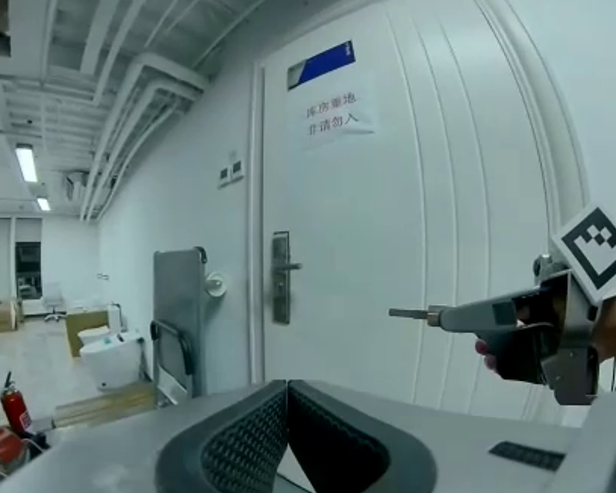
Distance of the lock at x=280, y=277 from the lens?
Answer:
0.82 m
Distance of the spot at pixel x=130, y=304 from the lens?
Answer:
2.15 m
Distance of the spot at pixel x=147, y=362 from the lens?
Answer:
1.86 m
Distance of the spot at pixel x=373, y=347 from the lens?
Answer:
0.62 m
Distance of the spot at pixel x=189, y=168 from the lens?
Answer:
1.36 m
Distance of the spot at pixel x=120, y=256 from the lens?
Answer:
2.46 m
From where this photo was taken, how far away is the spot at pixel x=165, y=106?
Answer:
1.43 m
